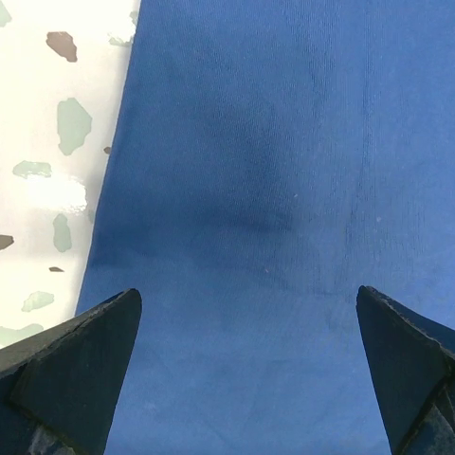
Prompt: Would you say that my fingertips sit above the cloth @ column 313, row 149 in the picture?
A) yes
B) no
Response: B

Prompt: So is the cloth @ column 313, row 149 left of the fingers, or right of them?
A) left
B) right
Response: B

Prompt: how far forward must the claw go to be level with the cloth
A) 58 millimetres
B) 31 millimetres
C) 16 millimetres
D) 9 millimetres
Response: A

